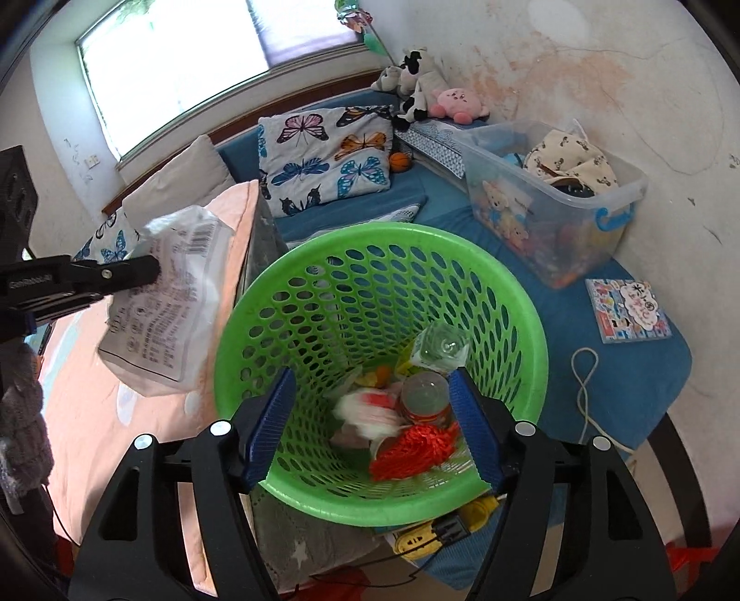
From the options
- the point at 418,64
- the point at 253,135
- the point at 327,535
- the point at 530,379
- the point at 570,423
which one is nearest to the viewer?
the point at 530,379

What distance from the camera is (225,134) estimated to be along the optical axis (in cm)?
121.9

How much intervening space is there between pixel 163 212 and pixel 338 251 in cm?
122.3

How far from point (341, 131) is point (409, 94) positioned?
1.164 ft

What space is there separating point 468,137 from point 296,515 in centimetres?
81.5

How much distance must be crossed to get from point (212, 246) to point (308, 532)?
0.785 ft

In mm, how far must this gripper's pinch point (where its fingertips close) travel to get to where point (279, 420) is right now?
51

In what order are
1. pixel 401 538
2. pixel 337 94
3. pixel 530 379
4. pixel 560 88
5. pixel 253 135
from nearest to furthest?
1. pixel 530 379
2. pixel 401 538
3. pixel 560 88
4. pixel 253 135
5. pixel 337 94

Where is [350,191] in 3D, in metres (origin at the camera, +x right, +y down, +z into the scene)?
(-0.083, -0.401, 1.016)

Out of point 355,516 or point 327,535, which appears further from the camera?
point 327,535

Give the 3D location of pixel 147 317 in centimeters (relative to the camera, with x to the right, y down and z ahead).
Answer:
(-12.4, 1.1, 12.1)

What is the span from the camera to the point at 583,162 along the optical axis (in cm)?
41.2

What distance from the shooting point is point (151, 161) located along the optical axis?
1.418 m

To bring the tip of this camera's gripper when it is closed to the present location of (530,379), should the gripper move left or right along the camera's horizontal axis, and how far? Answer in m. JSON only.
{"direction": "right", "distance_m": 0.111}

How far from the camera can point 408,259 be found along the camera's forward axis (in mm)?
303

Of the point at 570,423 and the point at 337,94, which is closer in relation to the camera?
the point at 570,423

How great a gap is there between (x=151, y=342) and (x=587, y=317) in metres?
0.659

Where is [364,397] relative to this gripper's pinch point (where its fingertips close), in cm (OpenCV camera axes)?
(-1.1, 8.5, 20.5)

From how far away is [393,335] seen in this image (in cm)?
40.4

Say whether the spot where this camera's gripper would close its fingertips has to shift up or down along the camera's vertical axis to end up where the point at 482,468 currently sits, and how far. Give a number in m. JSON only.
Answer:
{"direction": "down", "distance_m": 0.017}

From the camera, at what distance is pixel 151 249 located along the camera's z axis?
138 mm

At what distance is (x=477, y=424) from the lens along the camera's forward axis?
0.084m

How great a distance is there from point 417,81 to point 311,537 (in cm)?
132.6

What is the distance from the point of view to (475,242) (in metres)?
0.697

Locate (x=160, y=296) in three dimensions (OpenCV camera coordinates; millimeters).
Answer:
(-122, -1, 131)

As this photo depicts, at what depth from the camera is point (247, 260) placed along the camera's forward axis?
35.0 centimetres

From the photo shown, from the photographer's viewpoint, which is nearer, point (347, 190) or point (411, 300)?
point (411, 300)
